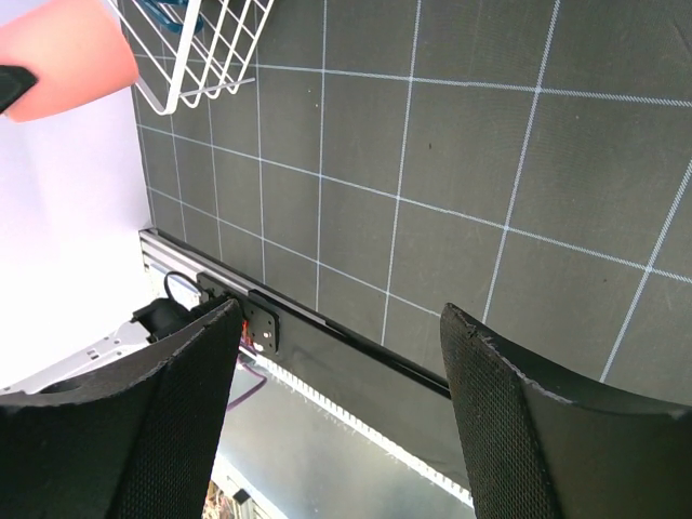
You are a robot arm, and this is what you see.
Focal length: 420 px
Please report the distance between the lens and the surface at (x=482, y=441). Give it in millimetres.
Around 104mm
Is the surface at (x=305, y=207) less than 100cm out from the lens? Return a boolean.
True
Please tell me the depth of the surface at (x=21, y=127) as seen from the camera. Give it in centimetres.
Around 63.4cm
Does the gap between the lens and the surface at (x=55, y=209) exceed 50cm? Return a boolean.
True
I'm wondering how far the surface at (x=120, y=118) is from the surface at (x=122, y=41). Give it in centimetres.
Around 44.8cm
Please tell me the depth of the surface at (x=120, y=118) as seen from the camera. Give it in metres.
Around 0.733m
